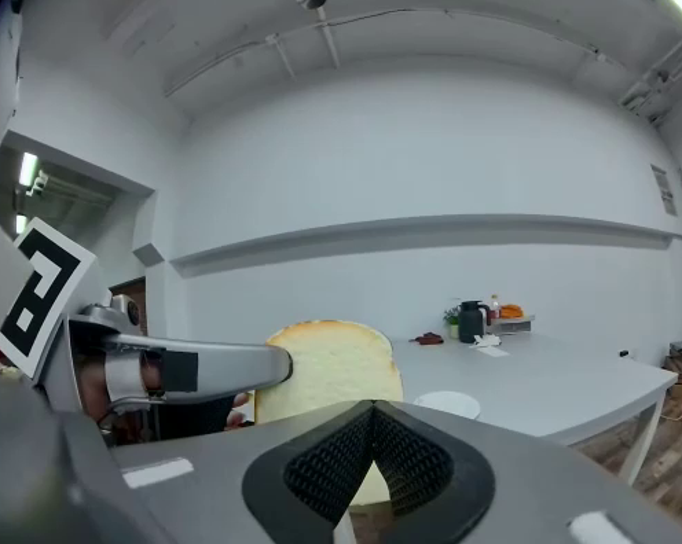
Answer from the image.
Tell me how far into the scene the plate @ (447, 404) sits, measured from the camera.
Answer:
The distance between the lens and the plate @ (447, 404) is 0.377 metres.
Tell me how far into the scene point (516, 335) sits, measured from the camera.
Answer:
The distance between the lens and point (516, 335) is 0.833 metres.
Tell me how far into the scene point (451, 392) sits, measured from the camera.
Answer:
The distance between the lens and point (451, 392) is 0.426 metres.
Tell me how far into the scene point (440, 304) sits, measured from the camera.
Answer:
The distance between the lens and point (440, 304) is 1.140 metres.
